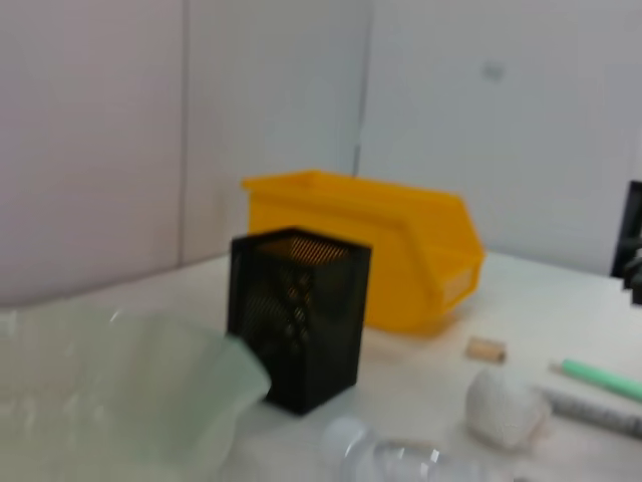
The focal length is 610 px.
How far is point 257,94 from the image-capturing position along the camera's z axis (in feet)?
2.48

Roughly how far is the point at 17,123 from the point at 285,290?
0.912ft

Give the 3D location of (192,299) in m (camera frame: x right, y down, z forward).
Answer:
(-0.119, 0.054, 0.597)

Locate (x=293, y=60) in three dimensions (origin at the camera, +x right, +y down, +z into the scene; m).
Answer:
(-0.028, -0.241, 0.808)

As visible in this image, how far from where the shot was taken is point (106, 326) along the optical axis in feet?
1.36

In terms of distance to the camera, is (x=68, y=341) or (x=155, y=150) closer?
(x=68, y=341)

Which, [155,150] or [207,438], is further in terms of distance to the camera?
[155,150]

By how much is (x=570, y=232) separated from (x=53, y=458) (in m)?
0.76

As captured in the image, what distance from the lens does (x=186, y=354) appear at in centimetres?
40.1

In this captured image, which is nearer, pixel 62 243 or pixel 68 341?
pixel 68 341

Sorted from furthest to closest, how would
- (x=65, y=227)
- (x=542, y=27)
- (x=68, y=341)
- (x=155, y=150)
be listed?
1. (x=542, y=27)
2. (x=155, y=150)
3. (x=65, y=227)
4. (x=68, y=341)

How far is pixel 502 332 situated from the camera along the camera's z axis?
60.1 cm

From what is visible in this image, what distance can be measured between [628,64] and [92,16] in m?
0.67

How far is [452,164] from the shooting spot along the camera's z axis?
950mm

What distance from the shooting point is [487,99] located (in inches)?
35.79

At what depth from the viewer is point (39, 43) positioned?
0.50 m

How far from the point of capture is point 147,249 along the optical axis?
650 mm

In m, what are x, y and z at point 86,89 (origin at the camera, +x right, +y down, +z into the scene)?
(-0.202, -0.137, 0.549)

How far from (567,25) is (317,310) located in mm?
659

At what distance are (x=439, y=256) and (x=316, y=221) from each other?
5.97 inches

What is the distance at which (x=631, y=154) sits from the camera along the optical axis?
2.724 feet

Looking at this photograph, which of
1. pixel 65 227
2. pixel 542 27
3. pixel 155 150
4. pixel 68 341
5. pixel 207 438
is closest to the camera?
pixel 207 438

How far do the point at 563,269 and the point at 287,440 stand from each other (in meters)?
0.61
